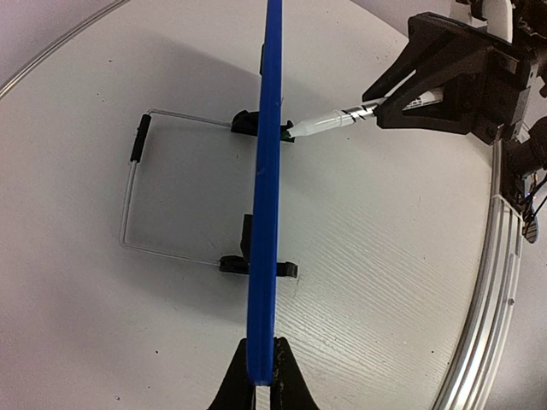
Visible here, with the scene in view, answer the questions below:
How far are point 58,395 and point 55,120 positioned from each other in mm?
311

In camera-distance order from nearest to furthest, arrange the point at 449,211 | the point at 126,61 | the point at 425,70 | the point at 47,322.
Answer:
the point at 425,70, the point at 47,322, the point at 126,61, the point at 449,211

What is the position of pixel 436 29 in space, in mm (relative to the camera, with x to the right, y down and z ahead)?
(112, -112, 146)

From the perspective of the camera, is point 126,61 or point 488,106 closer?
point 488,106

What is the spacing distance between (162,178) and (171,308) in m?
0.133

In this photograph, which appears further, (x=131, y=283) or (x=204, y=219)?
(x=204, y=219)

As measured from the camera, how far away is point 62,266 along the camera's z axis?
9.24 inches

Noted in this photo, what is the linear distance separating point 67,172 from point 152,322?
0.185m

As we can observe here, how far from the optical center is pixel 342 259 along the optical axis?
303 millimetres

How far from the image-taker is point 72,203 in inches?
10.17

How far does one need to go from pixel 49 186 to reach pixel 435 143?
53.5 centimetres

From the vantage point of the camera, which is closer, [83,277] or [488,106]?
[488,106]

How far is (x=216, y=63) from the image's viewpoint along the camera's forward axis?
0.364 meters

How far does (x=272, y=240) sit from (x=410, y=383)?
33.7 cm

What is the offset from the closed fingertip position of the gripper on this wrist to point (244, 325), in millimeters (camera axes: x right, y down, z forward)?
(-21, 67, 164)

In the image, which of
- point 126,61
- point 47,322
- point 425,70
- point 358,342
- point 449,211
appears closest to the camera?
point 425,70

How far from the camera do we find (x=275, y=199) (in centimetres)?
6.7

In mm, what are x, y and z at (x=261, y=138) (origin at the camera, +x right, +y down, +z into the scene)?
(-1, -15, 73)

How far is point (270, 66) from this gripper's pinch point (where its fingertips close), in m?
0.093

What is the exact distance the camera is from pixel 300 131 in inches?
5.75

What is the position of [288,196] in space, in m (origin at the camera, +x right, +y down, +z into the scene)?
(0.024, -0.004, 0.315)

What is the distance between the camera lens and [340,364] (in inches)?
10.31

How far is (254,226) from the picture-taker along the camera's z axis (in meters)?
0.064

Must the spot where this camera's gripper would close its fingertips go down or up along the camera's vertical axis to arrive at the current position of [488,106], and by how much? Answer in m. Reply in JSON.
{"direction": "up", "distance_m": 0.113}

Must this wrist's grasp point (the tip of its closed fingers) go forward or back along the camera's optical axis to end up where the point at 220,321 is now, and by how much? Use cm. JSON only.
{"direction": "forward", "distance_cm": 16.0}

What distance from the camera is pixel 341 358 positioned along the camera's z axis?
0.264 meters

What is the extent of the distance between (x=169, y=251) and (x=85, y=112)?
0.204 m
